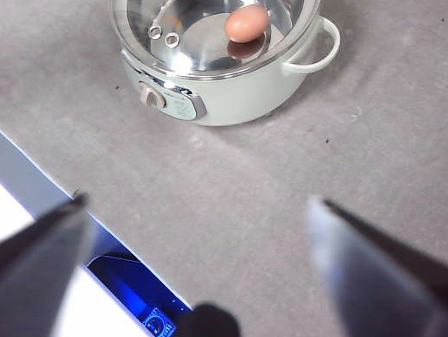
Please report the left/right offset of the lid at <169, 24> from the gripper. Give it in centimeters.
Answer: 4.2 cm to the left
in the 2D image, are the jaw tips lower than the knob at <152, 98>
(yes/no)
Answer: yes
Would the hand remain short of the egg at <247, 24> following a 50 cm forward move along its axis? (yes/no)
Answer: no
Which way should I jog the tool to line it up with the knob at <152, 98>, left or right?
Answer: left
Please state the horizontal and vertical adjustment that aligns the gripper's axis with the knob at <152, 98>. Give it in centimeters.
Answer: 5.5 cm to the left, 6.1 cm down
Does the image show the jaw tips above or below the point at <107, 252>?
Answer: above
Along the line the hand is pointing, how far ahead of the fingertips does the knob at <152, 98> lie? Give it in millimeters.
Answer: about 320 mm
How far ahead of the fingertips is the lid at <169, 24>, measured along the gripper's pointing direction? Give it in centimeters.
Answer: about 44.5 cm
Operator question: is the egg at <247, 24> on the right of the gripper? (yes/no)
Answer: yes
